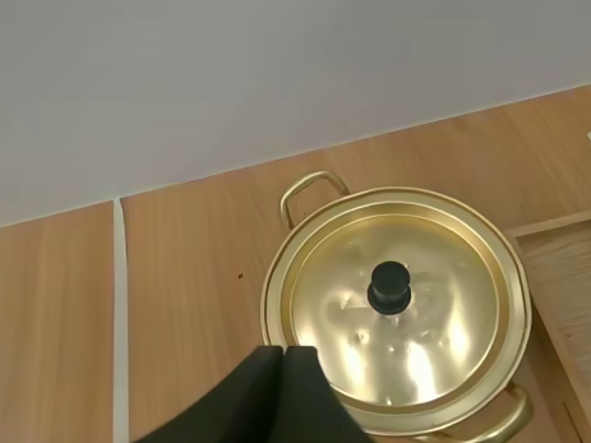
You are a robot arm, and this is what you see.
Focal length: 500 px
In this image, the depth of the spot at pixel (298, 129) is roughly 0.459 meters.
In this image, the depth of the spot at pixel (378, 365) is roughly 0.290 meters.
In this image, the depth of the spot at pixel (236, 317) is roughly 0.404 meters.
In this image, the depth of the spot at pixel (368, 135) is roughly 0.483 meters.
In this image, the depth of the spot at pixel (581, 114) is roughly 0.455 meters.
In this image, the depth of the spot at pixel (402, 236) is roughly 0.335 meters.
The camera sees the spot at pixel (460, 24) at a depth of 0.393 meters.
